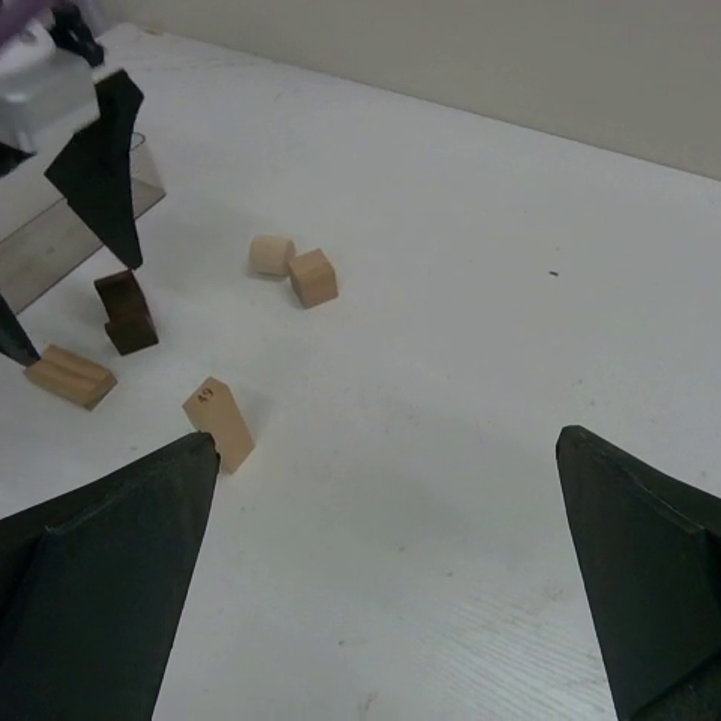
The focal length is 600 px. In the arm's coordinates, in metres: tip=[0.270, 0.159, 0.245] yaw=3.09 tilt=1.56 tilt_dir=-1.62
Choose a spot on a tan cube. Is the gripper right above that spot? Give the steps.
Tan cube: at (311, 271)
Spot straight below the gripper: (406, 661)
Offset right in the picture ~ -0.072 m
Offset up in the picture ~ 0.269 m
Picture right, in the arm's axes = (cos(yaw), sin(yaw)) = (cos(3.09), sin(3.09)) = (-0.999, 0.052)
Picture up, in the arm's axes = (-sin(yaw), cos(yaw)) = (-0.052, -0.999)
Move = offset right * picture right + offset up * picture up = -0.072 * (-0.999, 0.052) + 0.269 * (-0.052, -0.999) = (0.058, -0.272) m
New position = tip + move = (0.270, 0.159) + (0.058, -0.272) = (0.328, -0.113) m
Distance to move = sqrt(0.058**2 + (-0.272)**2) = 0.278 m
Lined up (within 0.02 m)? 0.278 >= 0.02, so no
